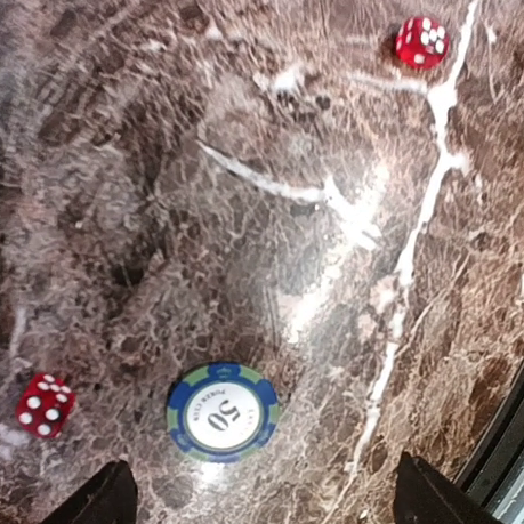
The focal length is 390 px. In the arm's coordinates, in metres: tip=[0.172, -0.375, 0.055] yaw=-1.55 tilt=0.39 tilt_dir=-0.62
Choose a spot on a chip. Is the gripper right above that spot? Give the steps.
Chip: pixel (224, 405)
Spot straight below the gripper: (237, 418)
Offset right in the image ≈ -0.004 m
Offset up in the image ≈ 0.006 m
Image right, in the arm's axes = (cos(yaw), sin(yaw)) = (cos(-1.55), sin(-1.55)) = (0.021, -1.000)
Image up, in the arm's axes = (-sin(yaw), cos(yaw)) = (1.000, 0.021)
Move = offset right × image right + offset up × image up = -0.004 × (0.021, -1.000) + 0.006 × (1.000, 0.021) = (0.006, 0.004) m
Target = tip + move = (0.172, -0.375) + (0.006, 0.004) = (0.178, -0.371) m
Distance to move = √(0.006² + 0.004²) = 0.007 m
Lined up (within 0.02 m)? 0.007 < 0.02, so yes
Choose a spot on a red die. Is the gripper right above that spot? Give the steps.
Red die: pixel (46, 402)
Spot straight below the gripper: (237, 418)
Offset right in the image ≈ -0.062 m
Offset up in the image ≈ 0.015 m
Image right, in the arm's axes = (cos(yaw), sin(yaw)) = (cos(-1.55), sin(-1.55)) = (0.021, -1.000)
Image up, in the arm's axes = (-sin(yaw), cos(yaw)) = (1.000, 0.021)
Move = offset right × image right + offset up × image up = -0.062 × (0.021, -1.000) + 0.015 × (1.000, 0.021) = (0.014, 0.062) m
Target = tip + move = (0.172, -0.375) + (0.014, 0.062) = (0.186, -0.313) m
Distance to move = √(0.014² + 0.062²) = 0.064 m
Lined up (within 0.02 m)? 0.064 ≥ 0.02, so no
